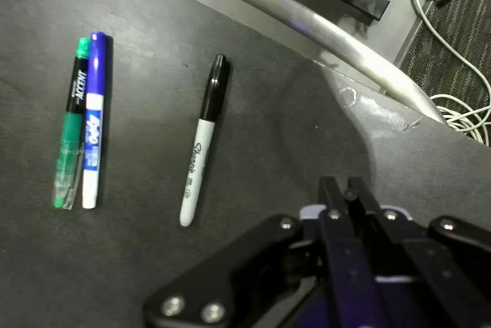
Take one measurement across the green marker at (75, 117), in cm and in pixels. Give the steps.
Actual span ≈ 13.3 cm
Endpoints: (62, 207), (88, 38)
Span in the image = √((88 - 62)² + (207 - 38)²) = 171 px
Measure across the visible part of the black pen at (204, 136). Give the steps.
Actual span ≈ 13.4 cm
Endpoints: (183, 225), (224, 56)
Span in the image = √((224 - 183)² + (225 - 56)²) = 174 px
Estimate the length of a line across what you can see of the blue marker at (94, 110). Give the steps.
Actual span ≈ 13.6 cm
Endpoints: (91, 208), (97, 31)
Span in the image = √((97 - 91)² + (208 - 31)²) = 177 px
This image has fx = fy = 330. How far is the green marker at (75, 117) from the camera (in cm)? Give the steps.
Distance = focal length × actual span / span in the image = 330 × 13.3 / 171 = 25.7 cm
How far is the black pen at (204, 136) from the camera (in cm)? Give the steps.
Distance = focal length × actual span / span in the image = 330 × 13.4 / 174 = 25.4 cm
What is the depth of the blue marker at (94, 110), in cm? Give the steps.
Distance = focal length × actual span / span in the image = 330 × 13.6 / 177 = 25.4 cm
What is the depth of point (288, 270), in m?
0.121
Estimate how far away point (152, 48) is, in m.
0.256
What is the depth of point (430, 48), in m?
1.073
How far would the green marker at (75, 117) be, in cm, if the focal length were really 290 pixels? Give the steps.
Distance = focal length × actual span / span in the image = 290 × 13.3 / 171 = 22.6 cm
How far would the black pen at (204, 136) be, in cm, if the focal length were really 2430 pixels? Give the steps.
Distance = focal length × actual span / span in the image = 2430 × 13.4 / 174 = 187.1 cm
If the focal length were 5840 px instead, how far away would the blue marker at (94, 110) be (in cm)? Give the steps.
Distance = focal length × actual span / span in the image = 5840 × 13.6 / 177 = 448.7 cm
